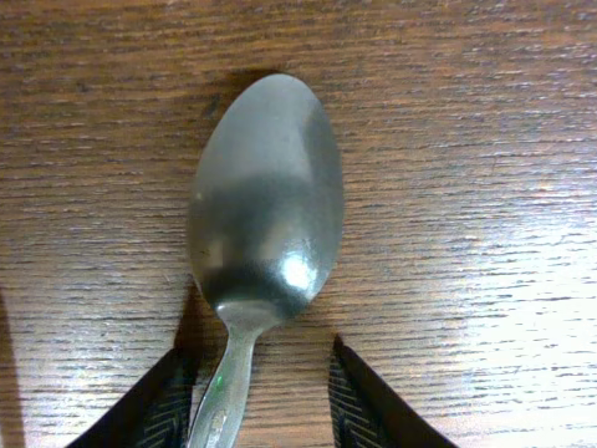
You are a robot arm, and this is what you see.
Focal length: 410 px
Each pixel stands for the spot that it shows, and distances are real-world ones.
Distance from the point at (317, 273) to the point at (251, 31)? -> 5 cm
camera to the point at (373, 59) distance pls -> 7 cm
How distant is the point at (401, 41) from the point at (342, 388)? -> 7 cm
